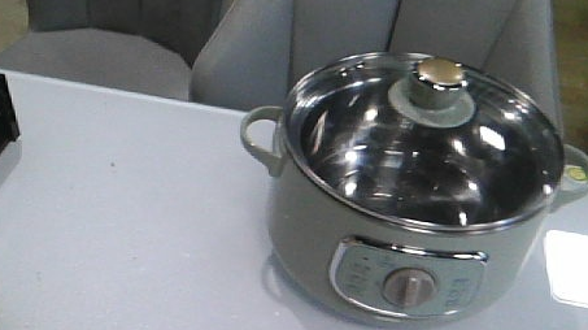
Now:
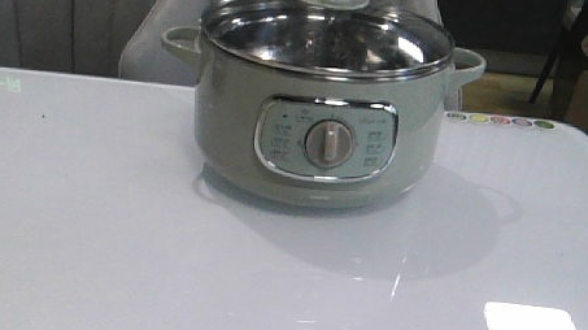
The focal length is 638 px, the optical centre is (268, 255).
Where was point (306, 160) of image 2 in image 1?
[383, 298]
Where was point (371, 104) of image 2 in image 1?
[460, 254]
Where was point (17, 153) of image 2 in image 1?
[86, 222]
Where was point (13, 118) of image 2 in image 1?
[81, 166]
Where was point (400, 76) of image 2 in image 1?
[496, 227]
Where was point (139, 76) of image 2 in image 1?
[211, 90]
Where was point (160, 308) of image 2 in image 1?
out of view
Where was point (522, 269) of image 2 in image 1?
out of view
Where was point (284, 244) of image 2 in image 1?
out of view
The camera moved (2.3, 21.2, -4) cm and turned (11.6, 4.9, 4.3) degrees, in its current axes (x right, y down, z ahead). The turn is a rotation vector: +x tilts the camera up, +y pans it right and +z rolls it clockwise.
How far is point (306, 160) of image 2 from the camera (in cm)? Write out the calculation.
Same point in image 1: (383, 298)
Lens distortion: small
With the camera's turn undone = (383, 298) rotated by (-11.6, -4.9, -4.3) degrees = (338, 423)
Shift in y = 423 - 160 = 263 px
Pixels from centre = 423 - 255 = 168 px
Depth = (focal length * move down - pixels from centre * move ahead) / shift = (638 * 21.2 - 168 * (-4)) / 263 = (13525.6 - (-672)) / 263 = 14197.6 / 263 = 54.0 cm
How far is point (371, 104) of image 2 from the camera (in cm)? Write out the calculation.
Same point in image 1: (460, 254)
Lens distortion: small
With the camera's turn undone = (460, 254) rotated by (-11.6, -4.9, -4.3) degrees = (409, 371)
Shift in y = 371 - 104 = 267 px
Pixels from centre = 371 - 255 = 116 px
Depth = (focal length * move down - pixels from centre * move ahead) / shift = (638 * 21.2 - 116 * (-4)) / 267 = (13525.6 - (-464)) / 267 = 13989.6 / 267 = 52.4 cm
